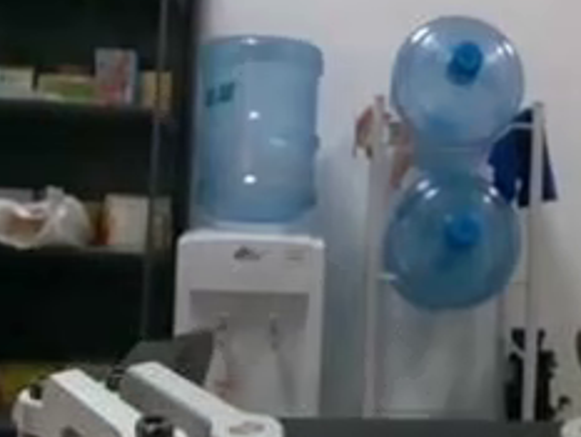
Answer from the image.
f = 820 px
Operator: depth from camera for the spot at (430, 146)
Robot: 1.62 metres
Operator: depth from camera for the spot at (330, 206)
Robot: 2.04 metres
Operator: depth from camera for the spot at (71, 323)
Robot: 2.01 metres
